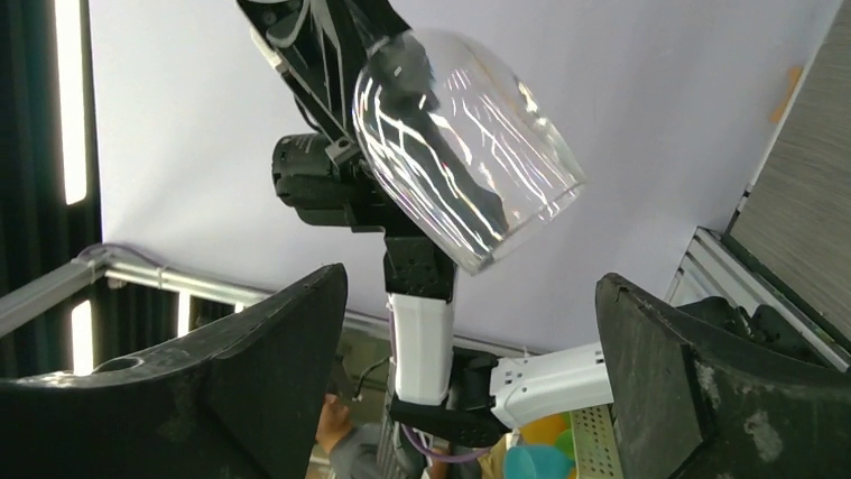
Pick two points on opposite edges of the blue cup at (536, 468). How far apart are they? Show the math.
Actual span ≈ 10.8 cm
Edges: (503, 468), (571, 468)
Span in the image = 571 − 503 = 68 px
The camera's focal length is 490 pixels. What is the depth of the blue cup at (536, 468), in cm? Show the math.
Distance from the camera = focal length × actual span ÷ span in the image = 490 × 10.8 ÷ 68 = 77.8 cm
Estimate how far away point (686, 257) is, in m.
0.765
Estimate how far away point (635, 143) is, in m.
0.709
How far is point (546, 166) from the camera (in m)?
0.166
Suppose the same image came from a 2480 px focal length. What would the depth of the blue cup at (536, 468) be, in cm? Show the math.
Distance from the camera = focal length × actual span ÷ span in the image = 2480 × 10.8 ÷ 68 = 393.9 cm
